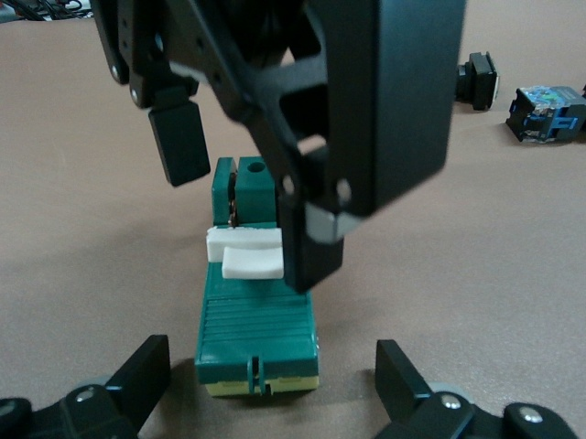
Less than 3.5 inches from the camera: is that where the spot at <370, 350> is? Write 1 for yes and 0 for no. 0
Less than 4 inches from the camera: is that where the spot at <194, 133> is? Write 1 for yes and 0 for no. 0
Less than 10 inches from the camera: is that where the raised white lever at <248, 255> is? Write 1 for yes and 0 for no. 1
